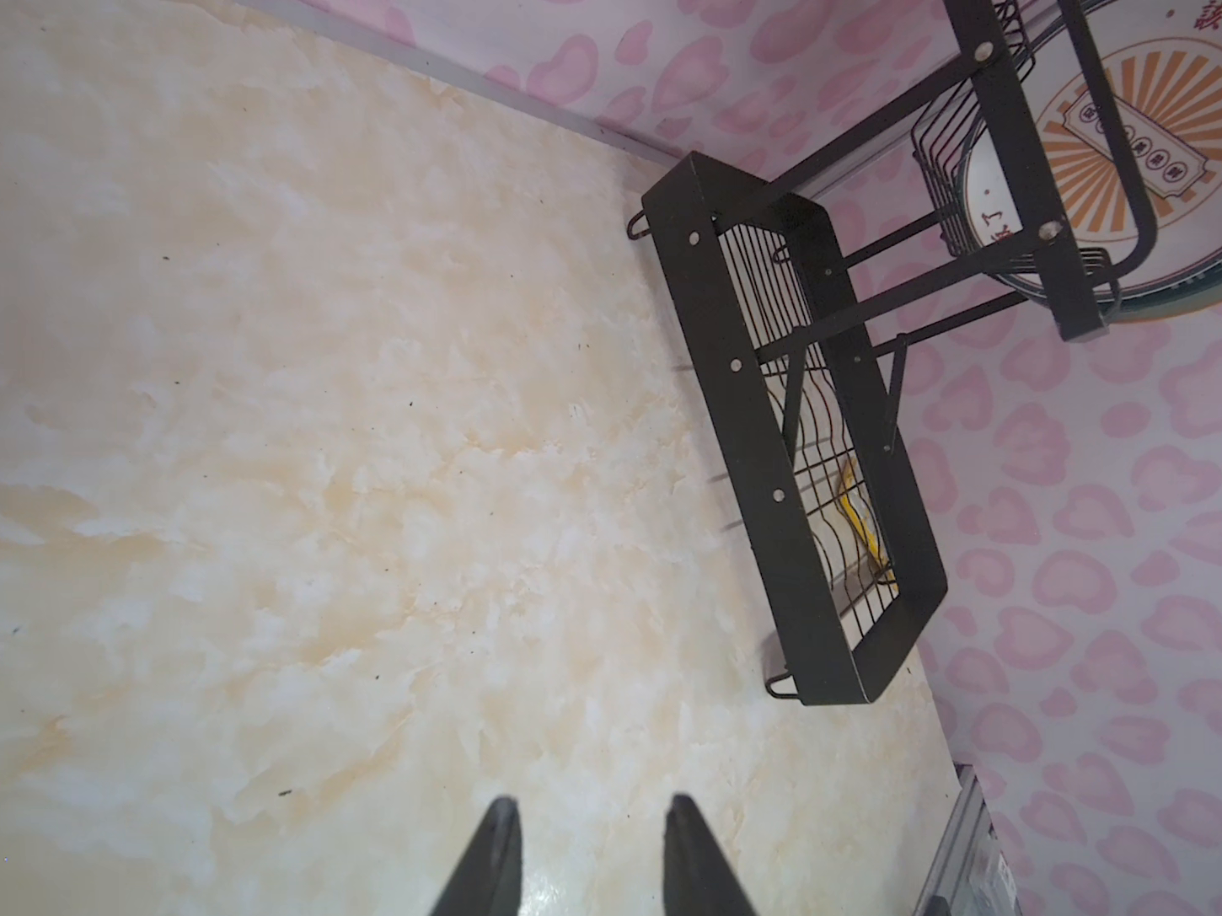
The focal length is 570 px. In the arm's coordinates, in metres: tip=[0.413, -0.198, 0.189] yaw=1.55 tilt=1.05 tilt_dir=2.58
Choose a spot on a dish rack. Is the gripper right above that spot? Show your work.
Dish rack: pixel (754, 373)
Where the gripper would land: (272, 784)
Gap right in the image ≈ 0.252 m
Gap up in the image ≈ 0.245 m
Image right, in the arm's axes = (cos(yaw), sin(yaw)) = (cos(1.55), sin(1.55)) = (0.021, 1.000)
Image up, in the arm's axes = (-sin(yaw), cos(yaw)) = (-1.000, 0.021)
Move = gap right · image right + gap up · image up = 0.252 · (0.021, 1.000) + 0.245 · (-1.000, 0.021) = (-0.240, 0.257) m
Target = tip + move = (0.413, -0.198) + (-0.240, 0.257) = (0.173, 0.059) m
Distance to move = √((-0.240)² + 0.257²) = 0.352 m
Lined up (within 0.02 m)? 0.352 ≥ 0.02, so no
